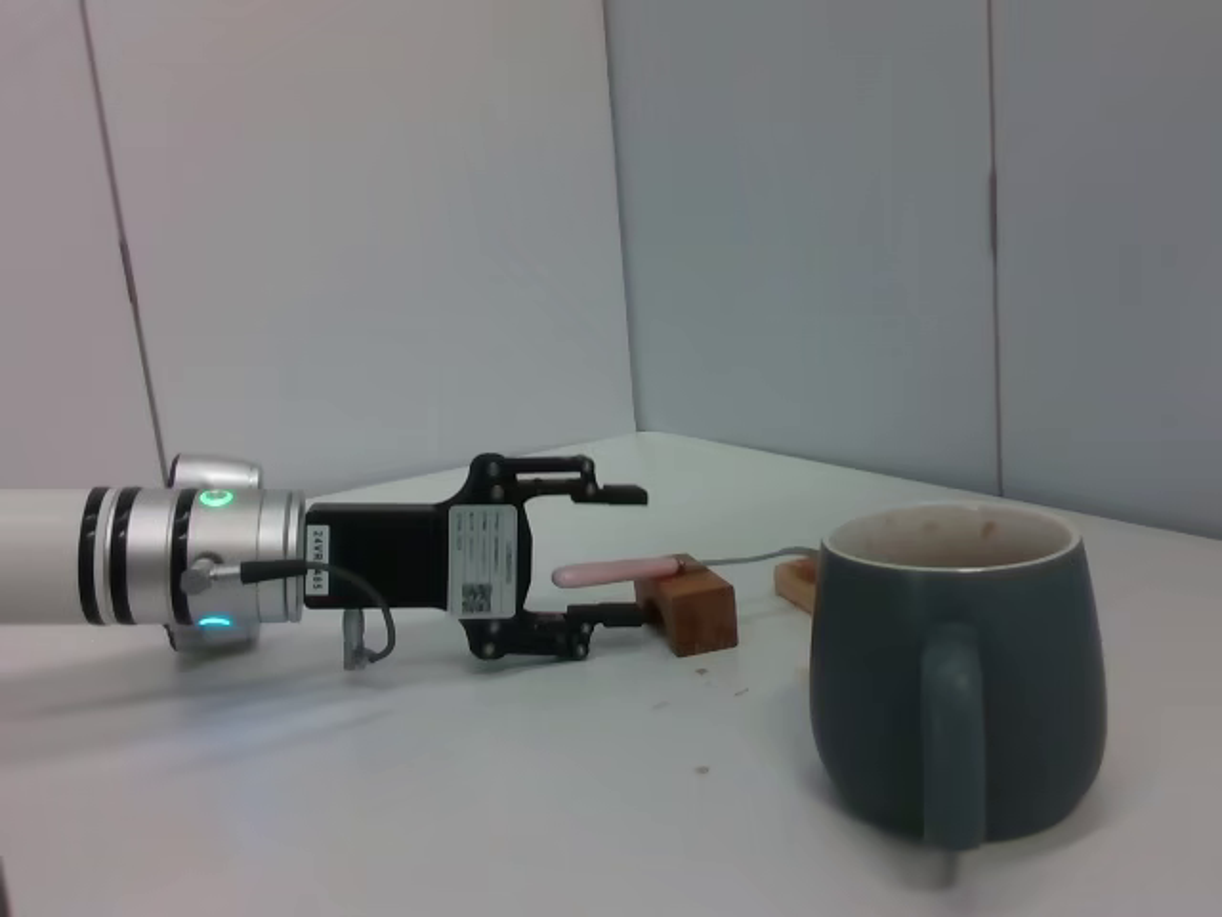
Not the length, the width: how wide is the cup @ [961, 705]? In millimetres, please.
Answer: about 86 millimetres
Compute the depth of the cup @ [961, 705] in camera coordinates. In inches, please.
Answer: about 12.2 inches
